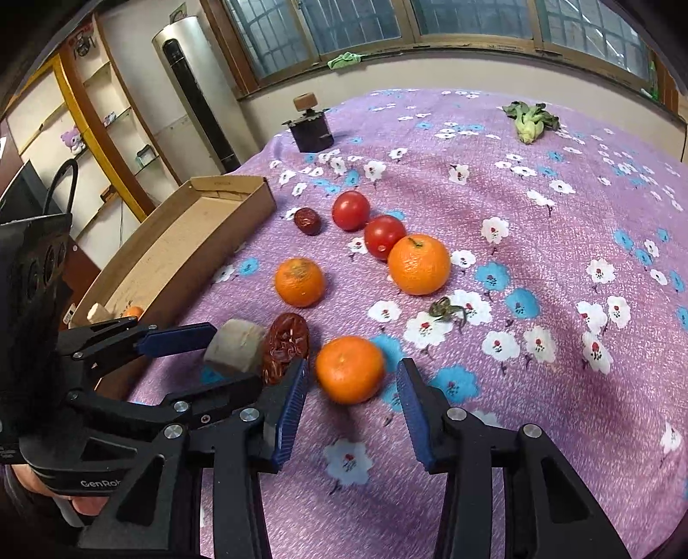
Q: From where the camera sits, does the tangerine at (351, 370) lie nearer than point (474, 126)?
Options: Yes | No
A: Yes
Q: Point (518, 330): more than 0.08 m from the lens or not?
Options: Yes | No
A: Yes
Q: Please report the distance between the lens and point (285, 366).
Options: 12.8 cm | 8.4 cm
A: 12.8 cm
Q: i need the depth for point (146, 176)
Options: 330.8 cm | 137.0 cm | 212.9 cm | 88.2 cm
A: 137.0 cm
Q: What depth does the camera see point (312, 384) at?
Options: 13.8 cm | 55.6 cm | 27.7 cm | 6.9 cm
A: 13.8 cm
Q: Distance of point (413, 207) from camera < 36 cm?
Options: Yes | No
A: Yes
